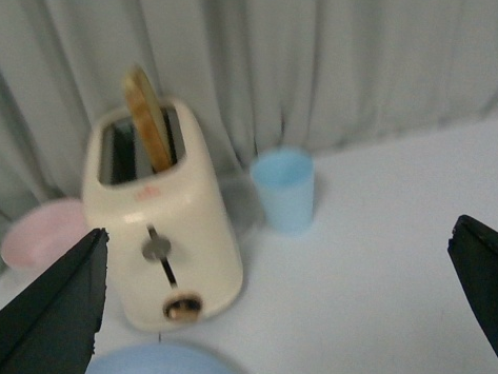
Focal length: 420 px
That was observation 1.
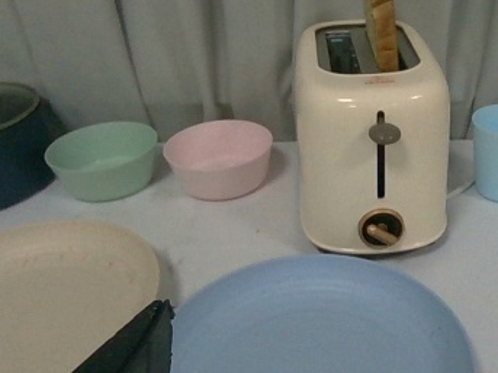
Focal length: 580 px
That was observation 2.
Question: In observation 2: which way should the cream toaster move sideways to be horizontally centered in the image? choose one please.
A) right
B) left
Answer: B

